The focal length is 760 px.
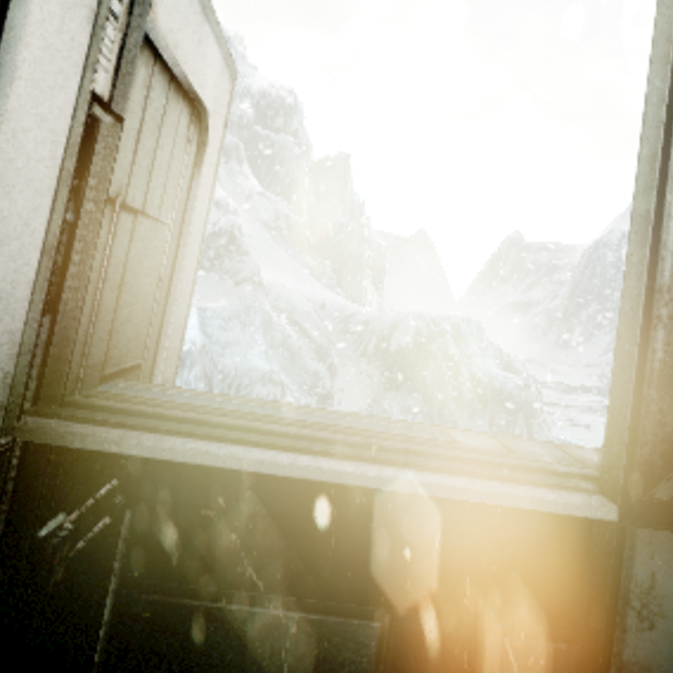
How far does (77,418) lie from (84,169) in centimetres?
58

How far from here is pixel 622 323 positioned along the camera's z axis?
1.82 m

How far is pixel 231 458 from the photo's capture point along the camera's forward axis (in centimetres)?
170

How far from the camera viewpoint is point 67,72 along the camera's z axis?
150cm

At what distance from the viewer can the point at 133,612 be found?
3.55 meters

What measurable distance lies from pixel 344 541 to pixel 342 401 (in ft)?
81.6

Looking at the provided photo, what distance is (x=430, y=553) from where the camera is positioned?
3.19 meters

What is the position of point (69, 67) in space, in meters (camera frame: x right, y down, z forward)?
(-0.53, -0.54, 1.51)

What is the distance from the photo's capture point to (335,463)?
1.77 meters

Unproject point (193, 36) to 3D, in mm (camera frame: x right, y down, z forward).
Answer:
(-468, -995, 2437)

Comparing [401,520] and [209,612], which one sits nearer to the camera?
[401,520]

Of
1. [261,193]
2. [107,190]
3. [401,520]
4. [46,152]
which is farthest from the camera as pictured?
[261,193]

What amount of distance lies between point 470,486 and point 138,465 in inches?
61.1

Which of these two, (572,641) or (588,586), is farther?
(572,641)

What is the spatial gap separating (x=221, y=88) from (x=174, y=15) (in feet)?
3.13

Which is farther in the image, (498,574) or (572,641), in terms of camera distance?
(572,641)

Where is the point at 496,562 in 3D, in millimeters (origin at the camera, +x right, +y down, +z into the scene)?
(663, 884, 3197)

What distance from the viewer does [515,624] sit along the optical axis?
3570 mm

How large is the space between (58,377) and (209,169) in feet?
4.96

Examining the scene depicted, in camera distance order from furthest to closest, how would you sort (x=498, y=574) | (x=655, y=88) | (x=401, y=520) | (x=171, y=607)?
(x=171, y=607)
(x=498, y=574)
(x=401, y=520)
(x=655, y=88)

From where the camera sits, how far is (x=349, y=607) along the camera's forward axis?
3558 mm

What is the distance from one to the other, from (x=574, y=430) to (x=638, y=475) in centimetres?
4205

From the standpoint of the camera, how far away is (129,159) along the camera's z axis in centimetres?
215
